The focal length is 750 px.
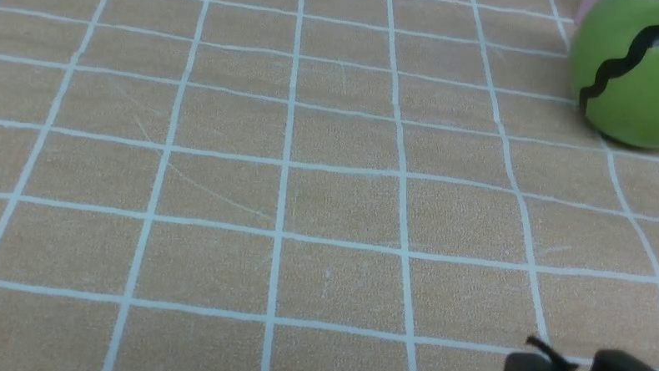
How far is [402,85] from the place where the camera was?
36.3 centimetres

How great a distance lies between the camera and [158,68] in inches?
13.29

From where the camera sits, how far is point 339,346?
248mm

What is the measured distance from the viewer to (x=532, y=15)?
0.437 meters

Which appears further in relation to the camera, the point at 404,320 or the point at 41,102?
the point at 41,102

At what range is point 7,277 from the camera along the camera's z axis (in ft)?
0.796

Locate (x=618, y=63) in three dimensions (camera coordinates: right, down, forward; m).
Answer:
(0.118, -0.049, 0.322)

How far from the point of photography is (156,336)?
23.7 cm

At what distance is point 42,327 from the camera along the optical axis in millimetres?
231

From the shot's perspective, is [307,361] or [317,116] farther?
[317,116]

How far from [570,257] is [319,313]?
105 mm

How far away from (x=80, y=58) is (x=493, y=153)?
0.614 ft

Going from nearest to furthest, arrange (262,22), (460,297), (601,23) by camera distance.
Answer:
(460,297) → (601,23) → (262,22)

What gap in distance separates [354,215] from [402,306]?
0.146 feet

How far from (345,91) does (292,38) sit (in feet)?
0.152

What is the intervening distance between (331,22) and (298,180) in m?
0.123

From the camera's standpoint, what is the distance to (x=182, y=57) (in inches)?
13.67

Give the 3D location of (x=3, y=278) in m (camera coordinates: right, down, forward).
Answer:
(-0.108, 0.031, 0.242)

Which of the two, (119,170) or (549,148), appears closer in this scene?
(119,170)

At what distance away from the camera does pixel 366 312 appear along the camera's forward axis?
26.0 centimetres

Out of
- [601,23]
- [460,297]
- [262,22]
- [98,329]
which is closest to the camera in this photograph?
[98,329]

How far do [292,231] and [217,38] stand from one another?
0.418 feet

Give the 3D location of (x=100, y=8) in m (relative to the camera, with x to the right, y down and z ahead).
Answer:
(-0.111, -0.086, 0.364)
